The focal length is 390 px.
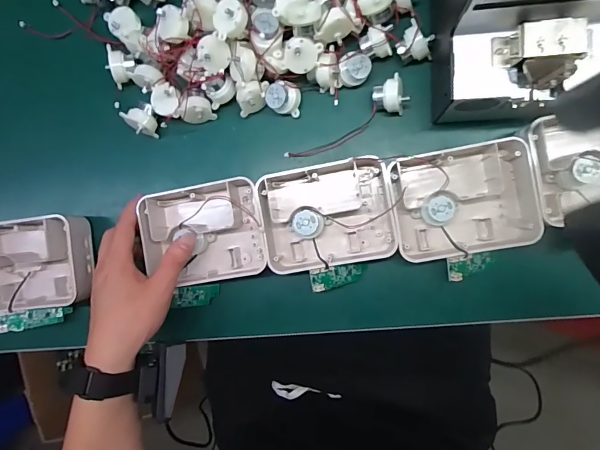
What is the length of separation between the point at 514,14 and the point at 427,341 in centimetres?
35.5

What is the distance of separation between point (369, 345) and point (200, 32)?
0.41m

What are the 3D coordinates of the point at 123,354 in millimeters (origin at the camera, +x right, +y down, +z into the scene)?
(-156, 114, 341)

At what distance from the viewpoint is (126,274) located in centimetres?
35.8

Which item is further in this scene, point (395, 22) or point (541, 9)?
point (395, 22)

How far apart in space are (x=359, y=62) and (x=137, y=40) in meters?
0.24

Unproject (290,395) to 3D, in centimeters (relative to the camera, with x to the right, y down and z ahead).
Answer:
(-1.3, 22.0, 50.0)

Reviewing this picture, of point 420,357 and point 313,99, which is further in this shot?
point 420,357

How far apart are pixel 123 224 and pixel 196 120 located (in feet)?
0.43

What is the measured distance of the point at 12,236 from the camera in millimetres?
484

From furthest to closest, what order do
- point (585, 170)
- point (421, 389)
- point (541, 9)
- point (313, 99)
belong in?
point (421, 389), point (313, 99), point (585, 170), point (541, 9)

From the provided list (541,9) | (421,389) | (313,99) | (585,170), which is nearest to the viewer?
(541,9)

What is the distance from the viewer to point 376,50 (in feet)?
1.26

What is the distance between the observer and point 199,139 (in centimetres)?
46.5

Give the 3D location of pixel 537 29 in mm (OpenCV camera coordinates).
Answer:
(175, -144, 288)

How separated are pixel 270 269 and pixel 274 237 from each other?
0.04m

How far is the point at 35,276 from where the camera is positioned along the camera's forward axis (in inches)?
17.86

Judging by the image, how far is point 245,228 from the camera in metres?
0.42

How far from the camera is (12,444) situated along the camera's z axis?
1.14 meters

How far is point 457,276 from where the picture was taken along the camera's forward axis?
357 mm

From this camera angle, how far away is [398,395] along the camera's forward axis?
479mm

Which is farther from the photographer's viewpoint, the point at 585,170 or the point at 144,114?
the point at 144,114

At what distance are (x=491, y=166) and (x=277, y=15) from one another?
253mm
